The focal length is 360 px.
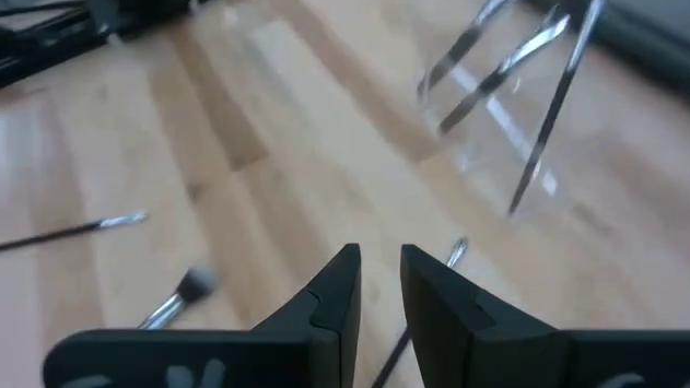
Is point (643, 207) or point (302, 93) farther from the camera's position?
point (302, 93)

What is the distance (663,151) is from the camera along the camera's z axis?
0.274 meters

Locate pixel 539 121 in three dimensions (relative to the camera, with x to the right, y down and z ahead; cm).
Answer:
(16.6, -6.1, 30.2)

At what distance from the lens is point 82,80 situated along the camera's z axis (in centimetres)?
41.1

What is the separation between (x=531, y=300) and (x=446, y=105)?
0.179 meters

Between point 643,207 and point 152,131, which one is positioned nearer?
point 643,207

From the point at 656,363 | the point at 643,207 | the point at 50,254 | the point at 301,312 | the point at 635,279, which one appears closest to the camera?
the point at 656,363

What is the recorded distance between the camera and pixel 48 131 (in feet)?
1.223

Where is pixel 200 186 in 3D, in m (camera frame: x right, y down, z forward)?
(-0.126, -0.007, 0.311)

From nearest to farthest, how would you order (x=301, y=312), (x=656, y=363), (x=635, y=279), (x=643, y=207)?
(x=656, y=363)
(x=301, y=312)
(x=635, y=279)
(x=643, y=207)

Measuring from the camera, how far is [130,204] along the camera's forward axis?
31.0 centimetres

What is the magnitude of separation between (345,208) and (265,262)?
74mm

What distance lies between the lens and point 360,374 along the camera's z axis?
0.726 ft

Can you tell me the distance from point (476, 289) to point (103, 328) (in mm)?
284

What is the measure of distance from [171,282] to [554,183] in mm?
303

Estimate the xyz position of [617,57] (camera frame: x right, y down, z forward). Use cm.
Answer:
(25.2, -12.7, 32.7)

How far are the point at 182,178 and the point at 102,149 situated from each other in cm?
10.4

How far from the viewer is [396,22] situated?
15.52 inches

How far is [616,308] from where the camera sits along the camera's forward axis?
8.75 inches

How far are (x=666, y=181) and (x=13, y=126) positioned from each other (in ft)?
2.013

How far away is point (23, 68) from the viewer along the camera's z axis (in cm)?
41.9

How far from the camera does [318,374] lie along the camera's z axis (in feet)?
0.126
